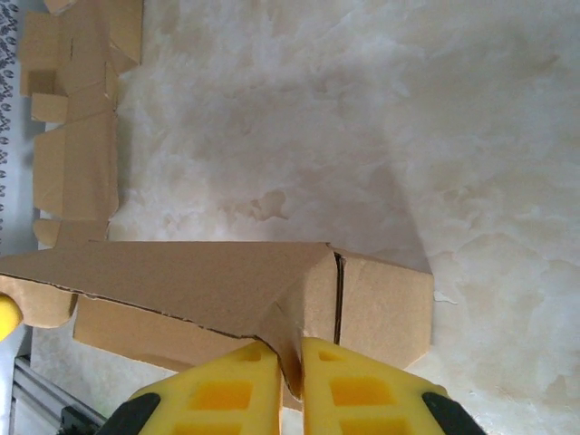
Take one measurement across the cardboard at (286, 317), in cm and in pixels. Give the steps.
Real size ≈ 20.3 cm
Edge pixels: (79, 315), (430, 320)
Size in pixels = √((430 - 79)² + (320 - 315)²) = 351 px
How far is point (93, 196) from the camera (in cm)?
49.9
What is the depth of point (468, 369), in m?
0.224
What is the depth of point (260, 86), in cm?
33.5
